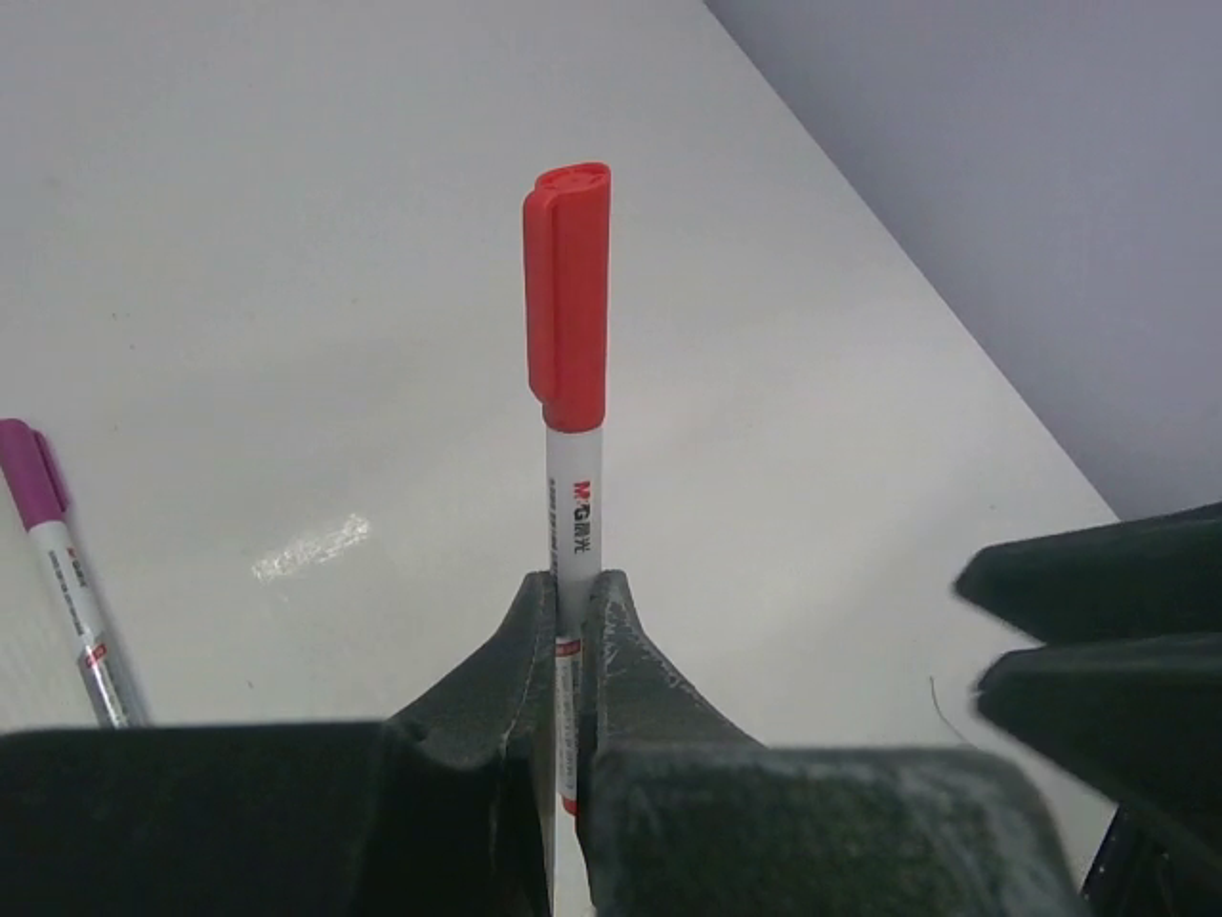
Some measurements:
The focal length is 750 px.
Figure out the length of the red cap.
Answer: roughly 4.1 cm
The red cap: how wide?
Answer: roughly 1.2 cm
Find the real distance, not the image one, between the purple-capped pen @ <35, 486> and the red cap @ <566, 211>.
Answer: roughly 23.6 cm
